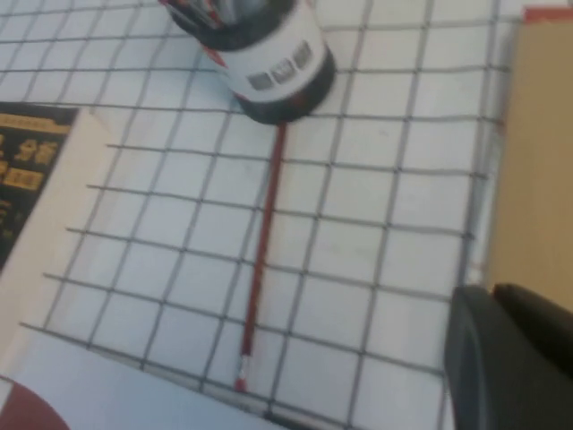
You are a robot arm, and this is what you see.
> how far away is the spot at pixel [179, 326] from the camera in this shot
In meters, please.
approximately 0.37 meters
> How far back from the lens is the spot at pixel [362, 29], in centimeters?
approximately 43 centimeters
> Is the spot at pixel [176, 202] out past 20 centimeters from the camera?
yes
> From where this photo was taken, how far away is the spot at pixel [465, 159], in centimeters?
approximately 35 centimeters
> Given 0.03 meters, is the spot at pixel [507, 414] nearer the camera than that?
no
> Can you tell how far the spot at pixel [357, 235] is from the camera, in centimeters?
approximately 36 centimeters
